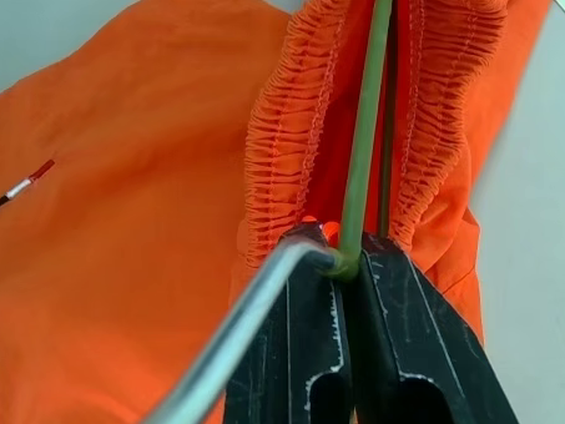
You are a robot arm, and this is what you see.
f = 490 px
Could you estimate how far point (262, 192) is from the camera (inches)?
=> Approximately 5.1 in.
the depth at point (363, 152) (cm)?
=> Approximately 9.9 cm.
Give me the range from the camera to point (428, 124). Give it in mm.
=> Approximately 126 mm.
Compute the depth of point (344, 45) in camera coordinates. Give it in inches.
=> Approximately 4.6 in.
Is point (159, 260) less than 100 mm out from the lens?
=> Nope.
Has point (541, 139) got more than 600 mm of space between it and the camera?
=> Nope.
